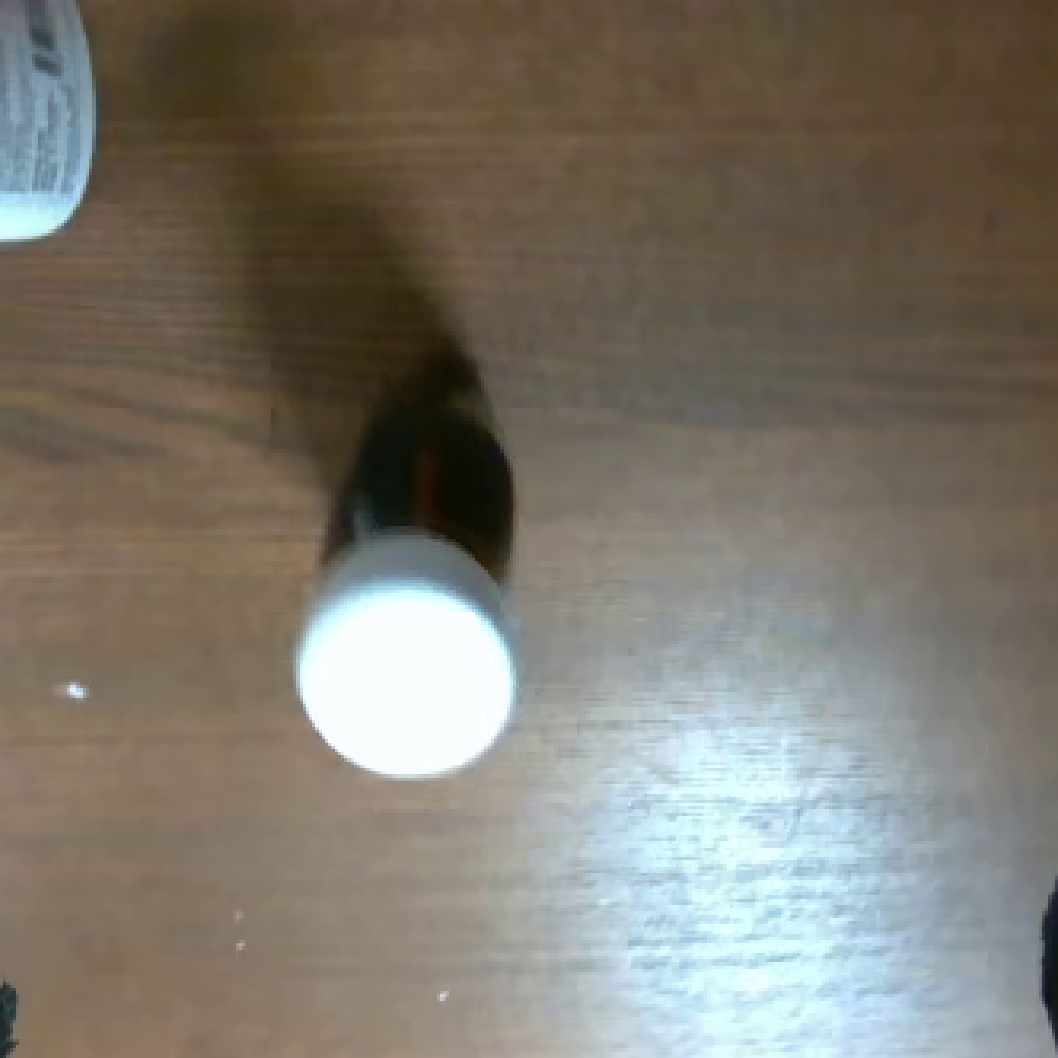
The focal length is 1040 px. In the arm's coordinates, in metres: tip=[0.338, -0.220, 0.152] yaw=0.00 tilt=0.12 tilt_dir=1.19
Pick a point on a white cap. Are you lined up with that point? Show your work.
White cap: pixel (406, 658)
Where the gripper would land: (450, 721)
Gap right in the image ≈ -0.006 m
Gap up in the image ≈ 0.009 m
Image right, in the arm's axes = (cos(yaw), sin(yaw)) = (cos(0.00), sin(0.00)) = (1.000, 0.000)
Image up, in the arm's axes = (-sin(yaw), cos(yaw)) = (0.000, 1.000)
Move = gap right * image right + gap up * image up = -0.006 * (1.000, 0.000) + 0.009 * (0.000, 1.000) = (-0.006, 0.009) m
New position = tip + move = (0.338, -0.220) + (-0.006, 0.009) = (0.332, -0.211) m
Length of the move = sqrt((-0.006)^2 + 0.009^2) = 0.011 m
Lined up (within 0.02 m)? 0.011 < 0.02, so yes
